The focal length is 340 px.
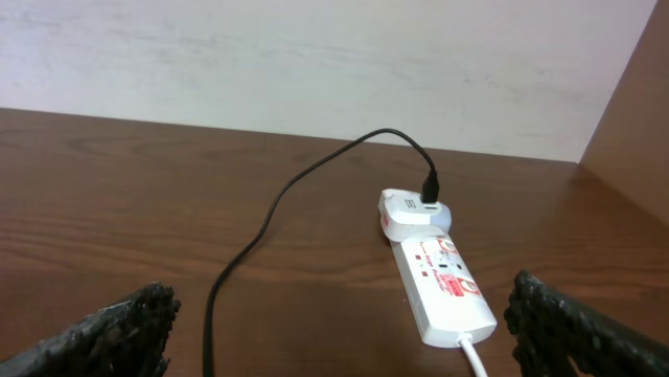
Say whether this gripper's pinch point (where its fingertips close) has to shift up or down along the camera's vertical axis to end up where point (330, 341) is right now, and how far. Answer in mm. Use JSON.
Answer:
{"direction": "down", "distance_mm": 88}

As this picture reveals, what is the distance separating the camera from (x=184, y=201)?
0.404m

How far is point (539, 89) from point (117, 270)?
690mm

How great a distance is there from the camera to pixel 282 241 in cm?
36.6

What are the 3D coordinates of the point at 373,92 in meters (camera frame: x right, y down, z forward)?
(0.074, -0.164, 0.589)

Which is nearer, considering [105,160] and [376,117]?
[105,160]

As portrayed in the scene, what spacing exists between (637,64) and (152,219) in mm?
775

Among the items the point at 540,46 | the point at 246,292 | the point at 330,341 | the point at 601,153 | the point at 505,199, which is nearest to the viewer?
the point at 330,341

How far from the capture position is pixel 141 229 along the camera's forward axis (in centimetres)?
35.3

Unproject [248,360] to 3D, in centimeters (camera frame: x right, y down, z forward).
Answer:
(-6.1, 12.7, 24.7)

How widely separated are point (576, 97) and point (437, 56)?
0.283 m

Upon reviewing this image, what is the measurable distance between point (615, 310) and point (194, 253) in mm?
423

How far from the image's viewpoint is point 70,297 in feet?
0.899

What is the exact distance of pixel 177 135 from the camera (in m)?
0.556

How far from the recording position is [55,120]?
0.547 metres

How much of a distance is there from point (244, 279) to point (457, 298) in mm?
191

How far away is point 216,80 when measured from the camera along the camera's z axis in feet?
1.838

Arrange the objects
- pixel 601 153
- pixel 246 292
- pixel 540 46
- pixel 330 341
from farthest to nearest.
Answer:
pixel 601 153 > pixel 540 46 > pixel 246 292 > pixel 330 341

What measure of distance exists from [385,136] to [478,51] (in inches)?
8.22

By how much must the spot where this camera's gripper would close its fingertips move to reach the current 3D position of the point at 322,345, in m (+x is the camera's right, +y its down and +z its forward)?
(-0.007, 0.089, 0.170)

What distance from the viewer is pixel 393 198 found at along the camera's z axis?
36.0cm

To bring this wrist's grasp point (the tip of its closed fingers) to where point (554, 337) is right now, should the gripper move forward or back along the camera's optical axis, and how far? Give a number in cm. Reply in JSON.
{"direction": "back", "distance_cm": 1.8}

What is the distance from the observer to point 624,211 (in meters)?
0.521

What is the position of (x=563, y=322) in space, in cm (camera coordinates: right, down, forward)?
(5.1, 3.0, 7.4)

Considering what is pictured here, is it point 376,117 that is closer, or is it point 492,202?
point 492,202

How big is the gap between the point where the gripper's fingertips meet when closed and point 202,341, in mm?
205
